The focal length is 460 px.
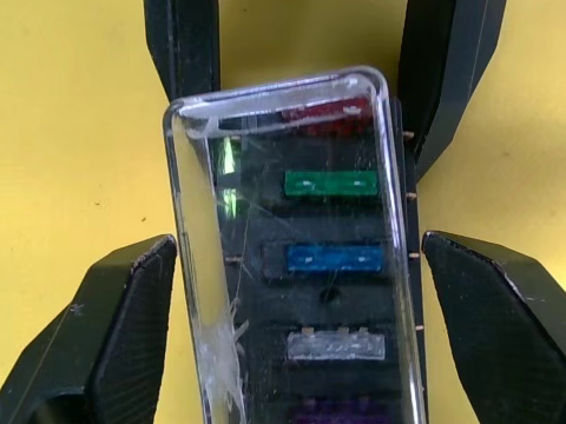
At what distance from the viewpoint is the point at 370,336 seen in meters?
0.098

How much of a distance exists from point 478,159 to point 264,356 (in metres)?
0.072

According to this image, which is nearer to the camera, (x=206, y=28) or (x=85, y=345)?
(x=85, y=345)

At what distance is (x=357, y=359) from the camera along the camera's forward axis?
3.92 inches

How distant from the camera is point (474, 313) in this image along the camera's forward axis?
84mm

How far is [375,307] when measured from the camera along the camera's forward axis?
96mm

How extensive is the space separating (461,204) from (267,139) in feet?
0.178

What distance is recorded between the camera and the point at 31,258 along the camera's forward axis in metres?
0.119

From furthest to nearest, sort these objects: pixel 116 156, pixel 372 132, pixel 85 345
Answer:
1. pixel 116 156
2. pixel 372 132
3. pixel 85 345

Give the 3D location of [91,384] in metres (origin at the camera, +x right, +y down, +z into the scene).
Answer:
(-0.025, 0.022, 0.058)

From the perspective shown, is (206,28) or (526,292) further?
(206,28)

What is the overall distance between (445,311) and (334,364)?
0.026 meters

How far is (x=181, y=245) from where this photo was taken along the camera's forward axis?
9.7 centimetres

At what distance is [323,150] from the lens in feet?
0.314

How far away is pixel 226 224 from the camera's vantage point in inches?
3.95

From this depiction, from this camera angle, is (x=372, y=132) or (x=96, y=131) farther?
(x=96, y=131)

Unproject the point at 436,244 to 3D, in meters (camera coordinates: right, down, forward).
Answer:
(0.033, 0.007, 0.101)

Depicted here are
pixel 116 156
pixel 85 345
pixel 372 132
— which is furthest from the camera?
pixel 116 156

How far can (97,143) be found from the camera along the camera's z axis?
4.68 inches

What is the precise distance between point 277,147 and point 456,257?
1.64 inches

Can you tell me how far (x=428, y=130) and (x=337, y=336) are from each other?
4.9 centimetres

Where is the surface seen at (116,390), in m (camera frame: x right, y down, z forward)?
(-0.024, 0.025, 0.064)

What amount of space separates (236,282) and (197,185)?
23 millimetres
